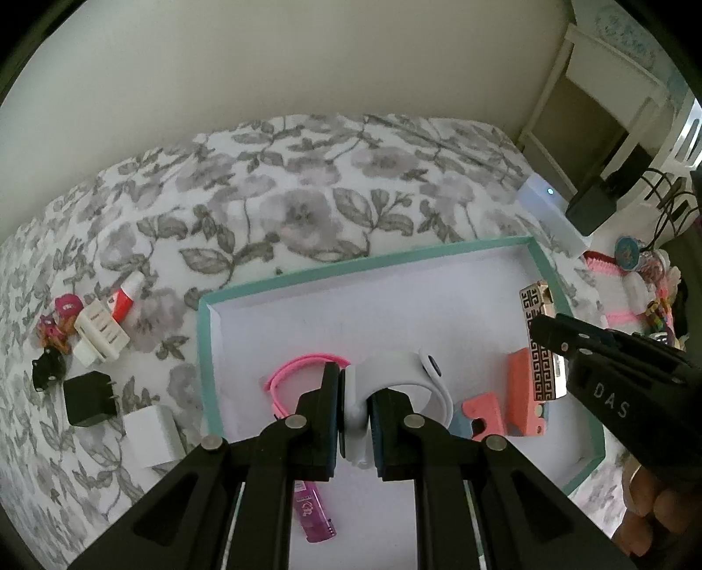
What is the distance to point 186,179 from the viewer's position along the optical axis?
25.3cm

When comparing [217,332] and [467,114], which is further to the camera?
[467,114]

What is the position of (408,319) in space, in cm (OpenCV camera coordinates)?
(4.4, 1.4, 20.0)

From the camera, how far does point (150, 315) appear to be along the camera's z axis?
7.45 inches

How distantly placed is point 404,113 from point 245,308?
39.5 centimetres

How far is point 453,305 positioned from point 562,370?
0.103 meters

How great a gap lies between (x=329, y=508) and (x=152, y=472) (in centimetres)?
14.4

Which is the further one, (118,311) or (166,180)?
(166,180)

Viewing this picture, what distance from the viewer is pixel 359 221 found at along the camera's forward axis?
0.773 feet

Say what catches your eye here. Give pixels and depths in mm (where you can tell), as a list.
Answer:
- bed cover (307,192): 231 mm
- plain cream wall (273,57)

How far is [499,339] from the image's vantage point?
0.650 feet

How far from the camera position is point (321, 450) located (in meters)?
0.072

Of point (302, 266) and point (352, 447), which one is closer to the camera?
point (352, 447)

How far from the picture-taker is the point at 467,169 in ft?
0.929

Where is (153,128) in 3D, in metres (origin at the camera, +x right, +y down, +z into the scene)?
(-0.315, -0.277, 0.277)

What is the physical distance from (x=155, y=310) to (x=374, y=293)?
0.624ft

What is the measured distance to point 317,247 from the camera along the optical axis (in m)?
0.223

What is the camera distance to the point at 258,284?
0.177 m
